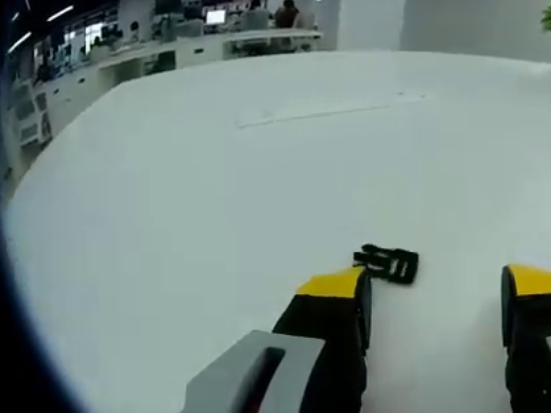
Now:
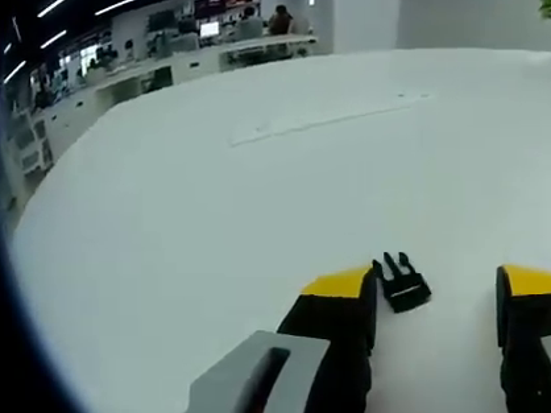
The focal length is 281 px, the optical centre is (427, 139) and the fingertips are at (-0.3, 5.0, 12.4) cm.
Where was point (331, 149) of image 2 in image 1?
[333, 137]
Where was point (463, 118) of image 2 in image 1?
[459, 118]
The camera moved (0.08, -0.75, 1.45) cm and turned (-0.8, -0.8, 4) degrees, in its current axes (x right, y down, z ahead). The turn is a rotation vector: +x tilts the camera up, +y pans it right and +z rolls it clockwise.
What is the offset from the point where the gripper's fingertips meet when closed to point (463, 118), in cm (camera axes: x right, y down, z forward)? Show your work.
Match in image 1: (459, 118)
Lens distortion: small
Corrected for the turn = (459, 118) rotated by (0.8, 0.8, -4) degrees = (461, 112)
Disparity in y = 112 - 118 = -6 px, too small to triangulate
Depth by eye ≈ 32.4 cm
Right of the camera = (x - centre x) · depth / focal length = (463 - 427) · 32.4 / 281 = 4.2 cm
Down from the camera = (y - centre y) · depth / focal length = (118 - 139) · 32.4 / 281 = -2.4 cm
From the fingertips = (right, down, depth) - fingertips = (4.2, -2.4, 32.4) - (-0.3, 5.0, 12.4) = (4.5, -7.4, 20.0) cm
Between the fingers? no
